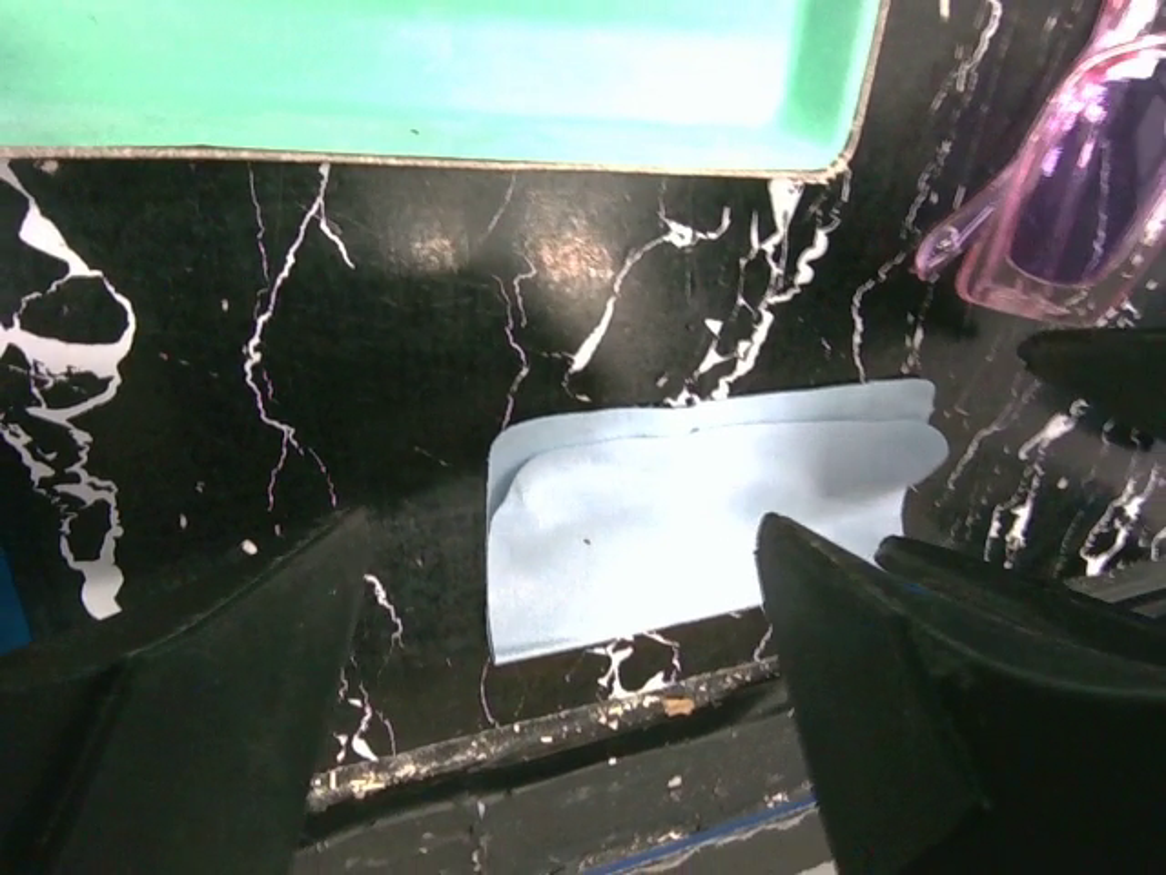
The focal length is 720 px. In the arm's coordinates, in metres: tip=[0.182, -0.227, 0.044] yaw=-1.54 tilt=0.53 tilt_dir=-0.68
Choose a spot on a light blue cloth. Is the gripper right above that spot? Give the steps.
Light blue cloth: pixel (625, 524)
Spot straight below the gripper: (516, 463)
Error right in the picture ≈ 0.030 m
Error up in the picture ≈ -0.025 m
Picture right, in the arm's axes = (cos(yaw), sin(yaw)) = (cos(-1.54), sin(-1.54)) = (0.031, -1.000)
Picture up, in the arm's axes = (-sin(yaw), cos(yaw)) = (1.000, 0.031)
Move = error right * picture right + error up * picture up = 0.030 * (0.031, -1.000) + (-0.025) * (1.000, 0.031) = (-0.024, -0.031) m
Goal = tip + move = (0.182, -0.227) + (-0.024, -0.031) = (0.158, -0.258) m
Length of the move = sqrt((-0.024)^2 + (-0.031)^2) = 0.039 m
Lined up (within 0.02 m)? 0.039 >= 0.02, so no
